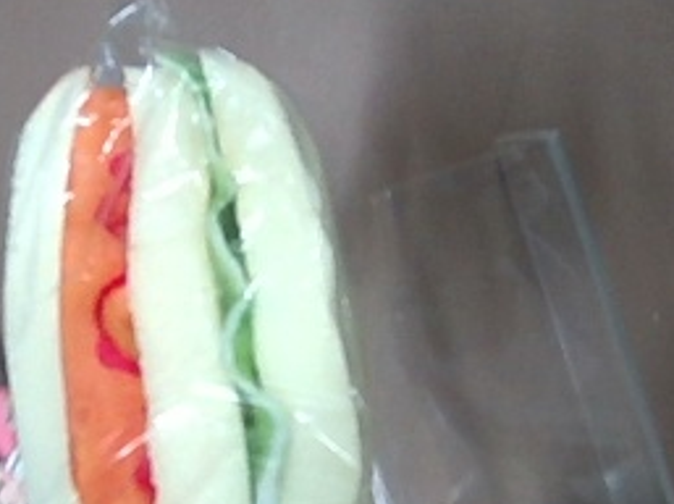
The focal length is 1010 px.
how far away is point (242, 56) from the camera in this shot
=> ~414 millimetres
Tell me which of point (599, 308) and point (124, 437) is more distant from the lens.
=> point (599, 308)
In this picture, how far from the camera is point (612, 232)?
=> ~408 millimetres
Is point (368, 237) at a shallower depth than point (103, 74)?
=> no
What's the depth of point (656, 30) in this frame?
=> ~399 millimetres
Kindly provide the distance between point (656, 30) and point (242, 56).
=> ~163 millimetres
